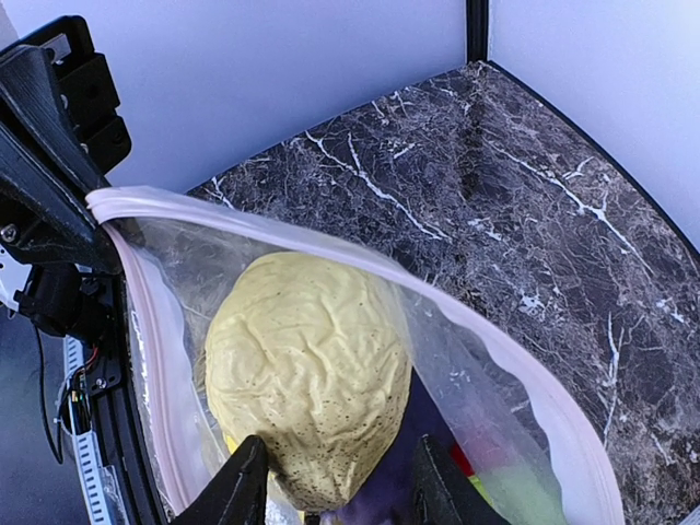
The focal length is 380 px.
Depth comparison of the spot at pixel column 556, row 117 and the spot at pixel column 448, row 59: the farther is the spot at pixel column 448, row 59.
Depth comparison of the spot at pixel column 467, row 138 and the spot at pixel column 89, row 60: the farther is the spot at pixel column 467, row 138.
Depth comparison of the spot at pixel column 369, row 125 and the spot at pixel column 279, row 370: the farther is the spot at pixel column 369, row 125.
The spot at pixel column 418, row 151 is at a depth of 490 millimetres.
